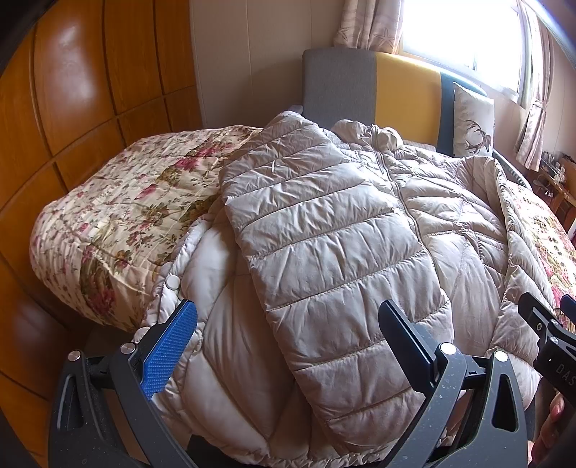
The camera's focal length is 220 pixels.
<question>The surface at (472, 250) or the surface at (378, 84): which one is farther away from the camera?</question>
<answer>The surface at (378, 84), it's more distant.</answer>
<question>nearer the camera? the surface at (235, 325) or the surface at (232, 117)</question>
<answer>It's the surface at (235, 325).</answer>
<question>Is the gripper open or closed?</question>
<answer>The gripper is open, with its fingers spread apart.</answer>
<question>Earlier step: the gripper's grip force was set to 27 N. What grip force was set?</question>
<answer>The grip force was set to 27 N.</answer>
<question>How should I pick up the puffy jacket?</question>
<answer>Pinch a fold of the fabric firmly and lift slowly so it doesn't slip or snag.</answer>
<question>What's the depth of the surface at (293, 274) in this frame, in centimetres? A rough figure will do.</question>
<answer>I'd say 16 centimetres.</answer>
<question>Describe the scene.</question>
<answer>A shiny, light grey quilted garment is spread out on a bed with a floral cover. Brown wooden panels stand on the left, and a bright window with curtains is at the back right. Black gripper parts are visible along the bottom and right side.</answer>
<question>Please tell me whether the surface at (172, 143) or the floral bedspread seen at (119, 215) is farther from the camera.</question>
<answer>the surface at (172, 143)</answer>
